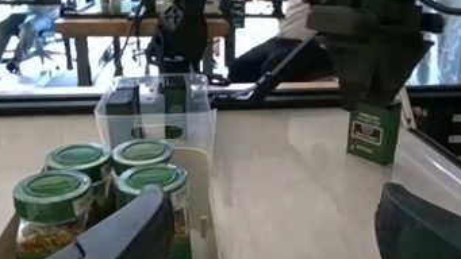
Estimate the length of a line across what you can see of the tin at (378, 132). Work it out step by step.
True size ≈ 6.7 cm
Opposite edges: (347, 130), (397, 134)
Size in the image = √((397 − 347)² + (134 − 130)²) = 50 px
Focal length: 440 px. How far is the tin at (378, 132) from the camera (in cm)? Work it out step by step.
Depth = focal length × true size / size in the image = 440 × 6.7 / 50 = 59.0 cm
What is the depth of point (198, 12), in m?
0.664
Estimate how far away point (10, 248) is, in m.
0.269
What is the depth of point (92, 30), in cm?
140.3
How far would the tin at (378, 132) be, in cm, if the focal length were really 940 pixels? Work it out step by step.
Depth = focal length × true size / size in the image = 940 × 6.7 / 50 = 126.0 cm
